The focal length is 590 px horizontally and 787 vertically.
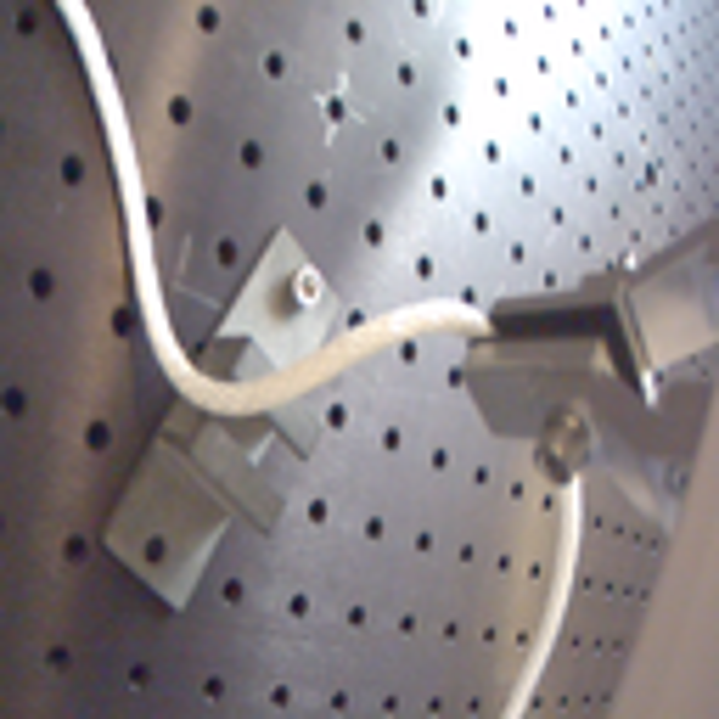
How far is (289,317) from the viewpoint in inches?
7.12

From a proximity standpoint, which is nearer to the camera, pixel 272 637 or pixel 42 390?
pixel 42 390

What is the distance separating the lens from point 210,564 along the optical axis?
171mm

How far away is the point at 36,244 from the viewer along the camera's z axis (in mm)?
139

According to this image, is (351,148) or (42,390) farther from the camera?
(351,148)

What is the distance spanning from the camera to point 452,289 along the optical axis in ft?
0.744

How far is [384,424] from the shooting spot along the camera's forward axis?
0.209 m

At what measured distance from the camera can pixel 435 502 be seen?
0.736 feet

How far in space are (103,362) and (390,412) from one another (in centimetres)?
10.1

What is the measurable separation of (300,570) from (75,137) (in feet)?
0.401

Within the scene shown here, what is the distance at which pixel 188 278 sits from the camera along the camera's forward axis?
6.50 inches

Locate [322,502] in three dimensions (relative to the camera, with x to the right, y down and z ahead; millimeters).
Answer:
(-14, 36, 203)

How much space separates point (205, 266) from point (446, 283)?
9.7cm

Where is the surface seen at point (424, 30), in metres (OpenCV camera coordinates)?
(0.023, -0.098, 0.216)

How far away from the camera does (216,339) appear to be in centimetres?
16.3

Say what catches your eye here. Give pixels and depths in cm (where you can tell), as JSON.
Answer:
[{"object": "cable", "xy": [367, 339]}, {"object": "small metal bracket fixture", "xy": [221, 452], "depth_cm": 14.3}]

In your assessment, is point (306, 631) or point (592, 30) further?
point (592, 30)

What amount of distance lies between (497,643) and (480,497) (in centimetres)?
5.5
